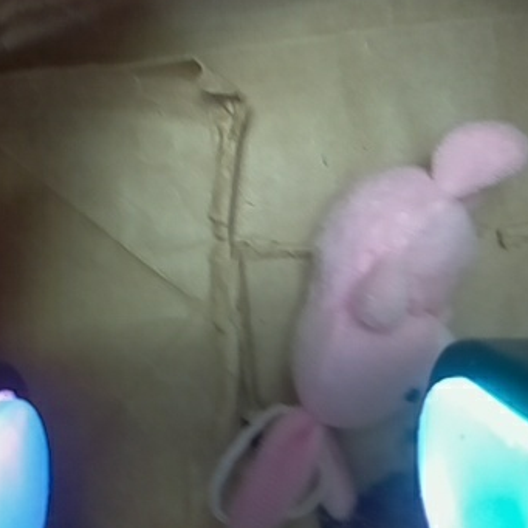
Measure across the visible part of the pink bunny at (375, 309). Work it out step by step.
Physical size ≈ 9.9 cm
Edges: (281, 526), (454, 130)
Apparent size = sqrt((454 - 281)^2 + (526 - 130)^2) = 432 px
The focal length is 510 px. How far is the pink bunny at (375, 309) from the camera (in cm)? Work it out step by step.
Distance from the camera = focal length * physical size / apparent size = 510 * 9.9 / 432 = 11.7 cm
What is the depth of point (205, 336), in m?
0.14
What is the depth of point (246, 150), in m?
0.15
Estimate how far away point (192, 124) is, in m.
0.14
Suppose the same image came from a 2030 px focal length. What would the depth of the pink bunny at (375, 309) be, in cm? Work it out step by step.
Distance from the camera = focal length * physical size / apparent size = 2030 * 9.9 / 432 = 46.5 cm
